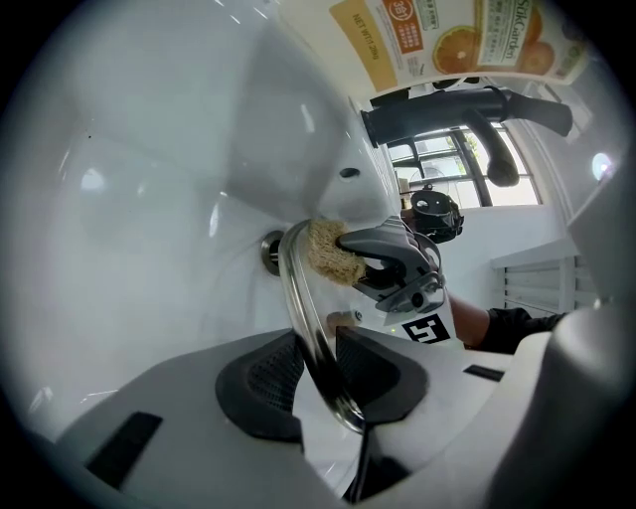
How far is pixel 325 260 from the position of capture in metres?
0.158

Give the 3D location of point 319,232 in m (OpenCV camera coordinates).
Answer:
(0.001, -0.026, 0.173)

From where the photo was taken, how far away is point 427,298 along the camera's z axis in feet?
0.513

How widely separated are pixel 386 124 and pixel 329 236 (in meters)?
0.138

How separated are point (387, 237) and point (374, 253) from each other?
0.025 meters

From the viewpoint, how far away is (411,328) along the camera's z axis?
18.2 cm

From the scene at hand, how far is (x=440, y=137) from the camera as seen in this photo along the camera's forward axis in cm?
301.9

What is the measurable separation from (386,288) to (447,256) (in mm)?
3710

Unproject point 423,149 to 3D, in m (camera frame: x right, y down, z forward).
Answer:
(3.030, -3.035, 3.310)

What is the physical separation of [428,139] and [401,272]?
5557 millimetres

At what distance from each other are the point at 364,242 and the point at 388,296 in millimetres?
91

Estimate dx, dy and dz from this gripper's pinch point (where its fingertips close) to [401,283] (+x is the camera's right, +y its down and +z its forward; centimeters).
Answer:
(10.0, -1.5, 6.9)

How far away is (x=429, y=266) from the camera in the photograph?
0.158 meters

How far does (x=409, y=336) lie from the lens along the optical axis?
192 millimetres

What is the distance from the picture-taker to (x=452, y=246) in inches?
105.04

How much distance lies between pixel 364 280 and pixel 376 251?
2.04 inches

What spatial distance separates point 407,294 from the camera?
174mm

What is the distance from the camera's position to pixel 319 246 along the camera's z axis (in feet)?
0.536

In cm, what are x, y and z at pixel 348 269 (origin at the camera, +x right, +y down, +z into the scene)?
(3.2, 1.7, 16.1)
